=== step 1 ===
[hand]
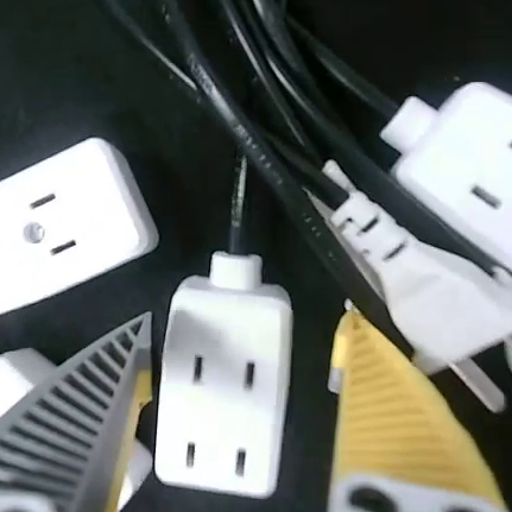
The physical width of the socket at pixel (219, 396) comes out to 1.2 in.
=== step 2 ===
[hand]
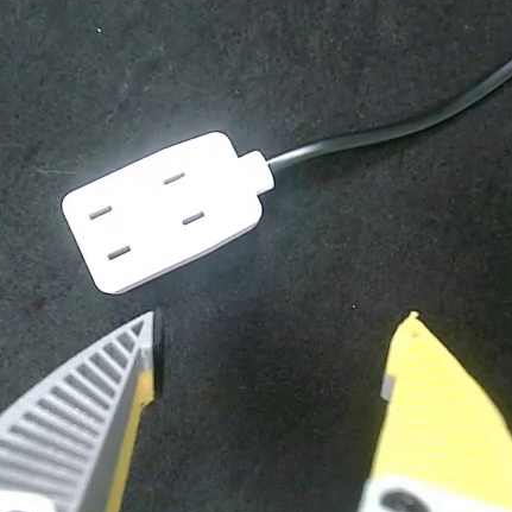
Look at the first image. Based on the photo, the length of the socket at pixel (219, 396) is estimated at 2.2 in.
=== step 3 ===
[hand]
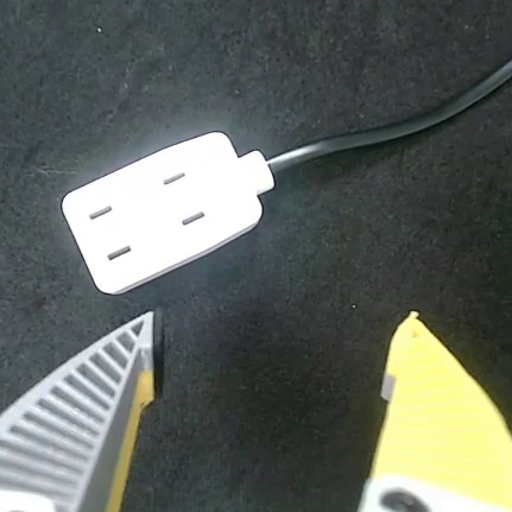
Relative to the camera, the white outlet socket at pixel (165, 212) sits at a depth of 5.6 in.
